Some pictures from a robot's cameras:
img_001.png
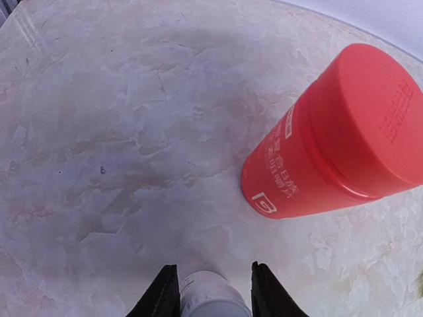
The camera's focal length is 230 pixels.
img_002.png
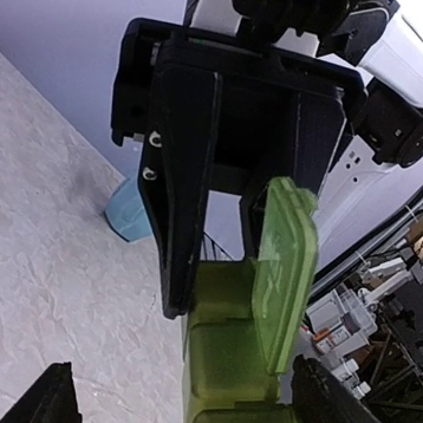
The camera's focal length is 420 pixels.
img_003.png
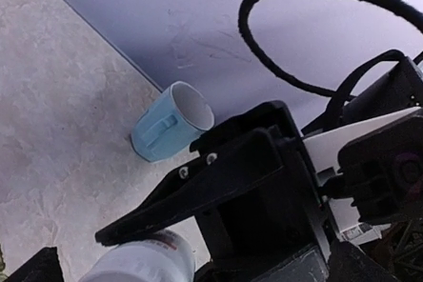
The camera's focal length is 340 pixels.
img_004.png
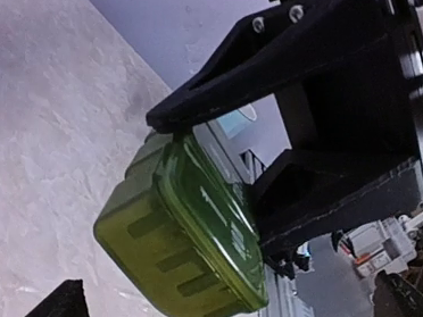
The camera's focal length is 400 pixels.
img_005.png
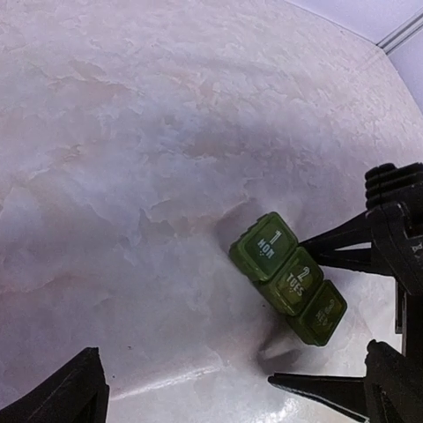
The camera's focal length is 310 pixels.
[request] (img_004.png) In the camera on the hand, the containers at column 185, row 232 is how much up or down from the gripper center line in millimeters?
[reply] up 29
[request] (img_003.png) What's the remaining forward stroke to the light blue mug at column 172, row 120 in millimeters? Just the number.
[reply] 319
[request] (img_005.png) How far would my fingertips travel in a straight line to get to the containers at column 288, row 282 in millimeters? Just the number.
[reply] 95
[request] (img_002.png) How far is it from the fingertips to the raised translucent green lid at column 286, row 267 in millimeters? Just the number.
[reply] 40
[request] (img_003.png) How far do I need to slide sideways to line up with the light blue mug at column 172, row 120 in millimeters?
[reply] left 24
